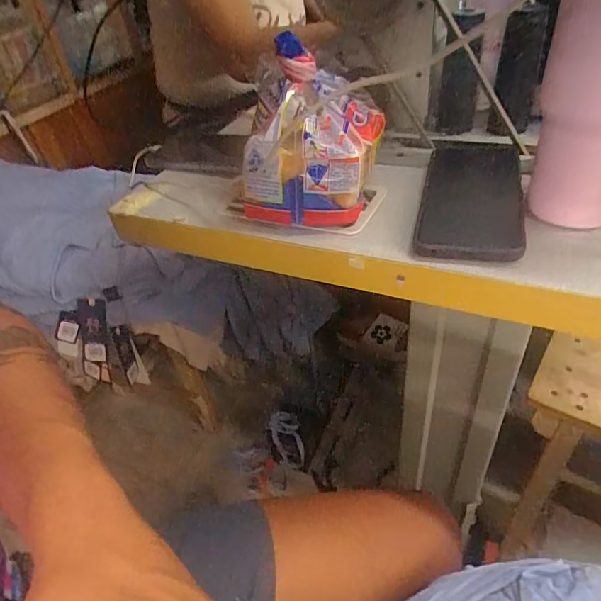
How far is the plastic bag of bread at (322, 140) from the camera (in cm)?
39.1
